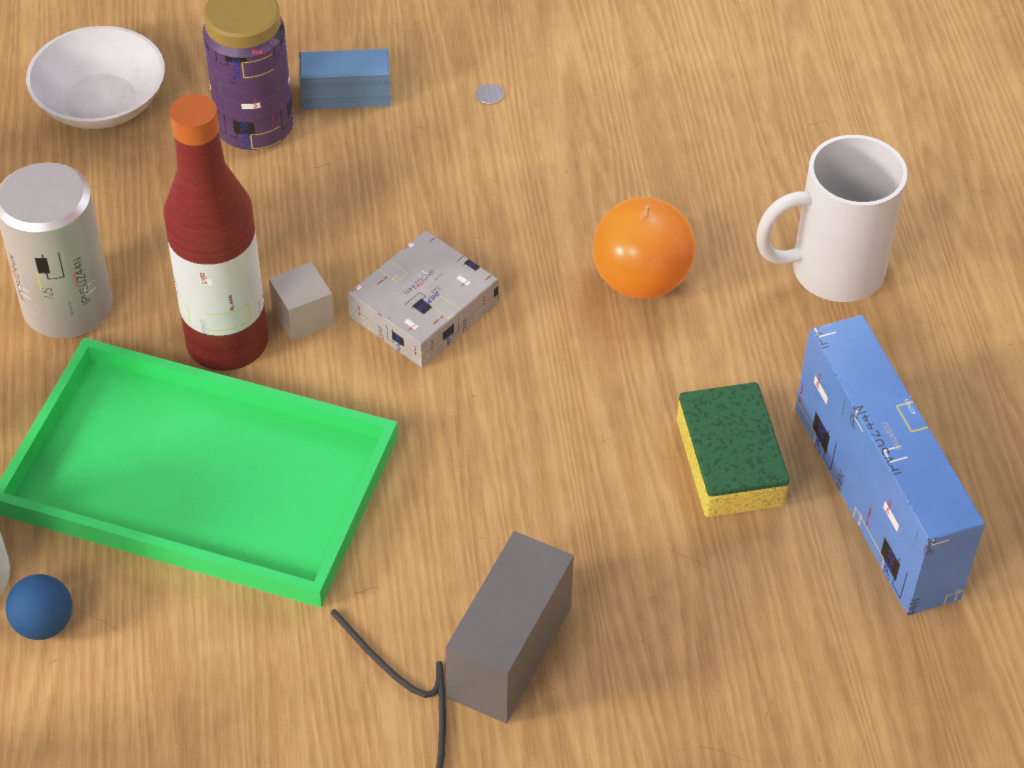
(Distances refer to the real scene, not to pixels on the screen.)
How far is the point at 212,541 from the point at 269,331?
0.189 m

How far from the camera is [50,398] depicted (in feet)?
4.950

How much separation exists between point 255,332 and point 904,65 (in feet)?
1.941

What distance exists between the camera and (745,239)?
1634 millimetres

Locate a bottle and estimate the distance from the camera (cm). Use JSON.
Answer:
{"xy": [213, 245], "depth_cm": 144.5}

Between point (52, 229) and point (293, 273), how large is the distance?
18.1cm

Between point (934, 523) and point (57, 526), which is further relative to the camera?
point (57, 526)

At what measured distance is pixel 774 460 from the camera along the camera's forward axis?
1466 mm

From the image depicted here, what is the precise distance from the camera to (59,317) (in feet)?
5.065

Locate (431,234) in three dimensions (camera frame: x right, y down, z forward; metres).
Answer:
(-0.060, -0.111, 1.596)

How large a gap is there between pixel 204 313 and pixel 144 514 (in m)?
0.147

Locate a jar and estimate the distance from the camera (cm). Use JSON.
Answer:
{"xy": [248, 71], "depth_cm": 161.4}

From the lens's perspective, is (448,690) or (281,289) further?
(281,289)

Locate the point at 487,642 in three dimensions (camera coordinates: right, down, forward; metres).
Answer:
(-0.015, 0.161, 1.338)

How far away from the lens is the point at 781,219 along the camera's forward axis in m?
1.647

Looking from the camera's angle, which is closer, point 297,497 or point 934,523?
point 934,523

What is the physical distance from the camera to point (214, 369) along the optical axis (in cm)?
155.0

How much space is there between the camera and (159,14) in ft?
5.852

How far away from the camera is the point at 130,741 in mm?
1363
